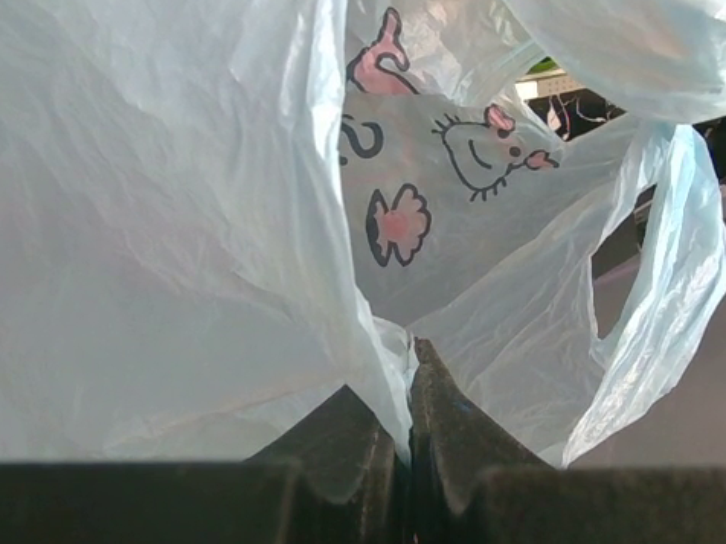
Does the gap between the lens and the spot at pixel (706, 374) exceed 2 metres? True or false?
false
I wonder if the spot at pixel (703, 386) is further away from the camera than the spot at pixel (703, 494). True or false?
true
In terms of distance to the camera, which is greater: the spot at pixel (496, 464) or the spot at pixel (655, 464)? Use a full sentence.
Of the spot at pixel (496, 464) and the spot at pixel (655, 464), the more remote from the camera is the spot at pixel (655, 464).
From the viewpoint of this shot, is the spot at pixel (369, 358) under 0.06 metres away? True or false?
false
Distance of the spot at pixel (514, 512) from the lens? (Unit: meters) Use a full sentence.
The z-distance from the camera to the spot at pixel (514, 512) is 0.034 metres.
